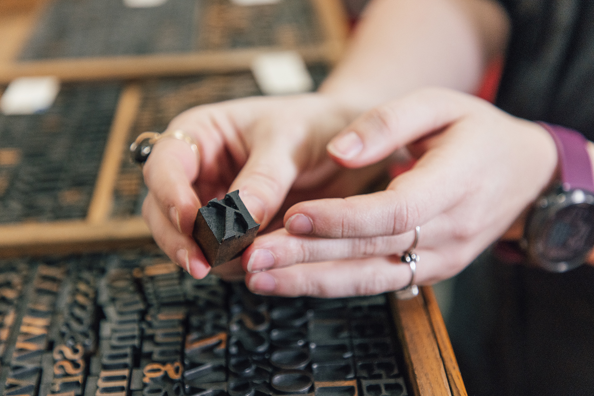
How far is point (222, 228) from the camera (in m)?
0.375
